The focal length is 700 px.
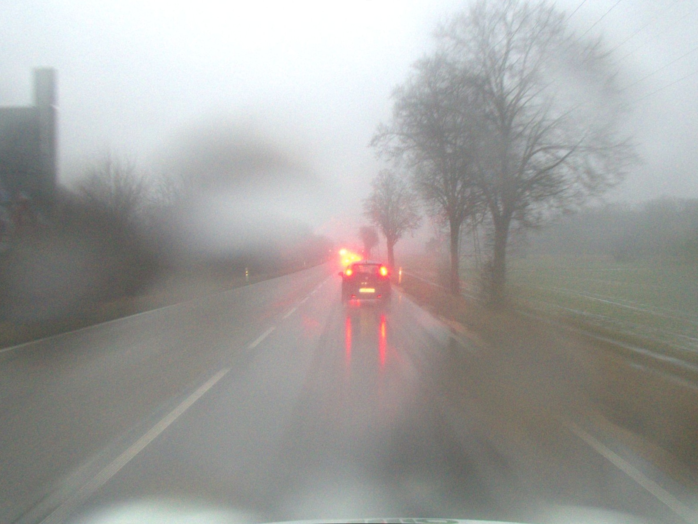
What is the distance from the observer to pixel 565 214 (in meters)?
22.7

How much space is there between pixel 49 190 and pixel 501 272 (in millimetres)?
16747

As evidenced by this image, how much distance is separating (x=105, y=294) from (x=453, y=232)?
18188 mm

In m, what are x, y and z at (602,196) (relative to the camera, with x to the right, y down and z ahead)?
(8.89, -2.18, 24.47)

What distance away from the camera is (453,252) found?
38.8 meters

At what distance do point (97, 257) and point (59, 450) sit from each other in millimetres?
25474

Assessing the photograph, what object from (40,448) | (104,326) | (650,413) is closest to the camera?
(40,448)

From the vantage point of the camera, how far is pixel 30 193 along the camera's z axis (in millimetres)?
17798

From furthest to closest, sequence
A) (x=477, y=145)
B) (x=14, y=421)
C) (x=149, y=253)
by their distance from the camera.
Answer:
(x=149, y=253)
(x=477, y=145)
(x=14, y=421)

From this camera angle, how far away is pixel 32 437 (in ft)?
19.9

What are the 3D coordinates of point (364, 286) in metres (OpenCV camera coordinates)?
(0.51, 0.73, 22.46)

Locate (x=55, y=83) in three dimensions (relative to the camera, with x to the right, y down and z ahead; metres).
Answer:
(-7.33, -4.25, 17.74)

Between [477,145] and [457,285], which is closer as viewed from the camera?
[477,145]

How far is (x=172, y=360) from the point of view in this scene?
1056 centimetres

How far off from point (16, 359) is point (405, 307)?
44.7 feet

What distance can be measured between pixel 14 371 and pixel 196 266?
35.2 metres

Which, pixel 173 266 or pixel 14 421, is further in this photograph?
pixel 173 266

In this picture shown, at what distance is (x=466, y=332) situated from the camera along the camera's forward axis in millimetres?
15489

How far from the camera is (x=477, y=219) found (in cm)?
3176

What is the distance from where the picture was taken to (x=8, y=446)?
5.94 m

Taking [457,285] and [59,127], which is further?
[457,285]

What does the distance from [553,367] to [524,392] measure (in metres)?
1.96

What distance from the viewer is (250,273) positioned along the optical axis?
43.1m
